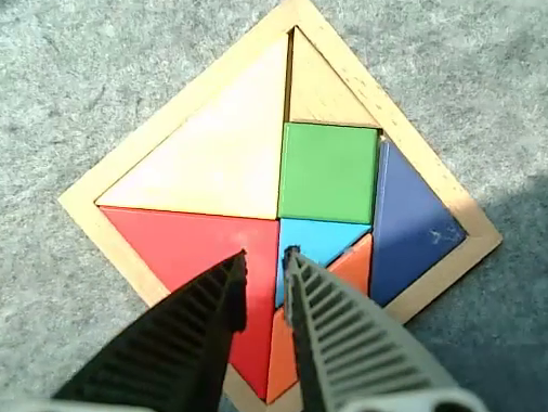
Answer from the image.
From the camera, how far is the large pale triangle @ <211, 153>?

18.3 cm or so.

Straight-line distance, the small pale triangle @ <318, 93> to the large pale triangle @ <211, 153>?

Just about 4.6 cm.

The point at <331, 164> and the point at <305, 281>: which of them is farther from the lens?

the point at <331, 164>

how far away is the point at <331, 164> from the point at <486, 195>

6.4 cm

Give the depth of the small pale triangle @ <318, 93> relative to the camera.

The depth is 18.1 cm.

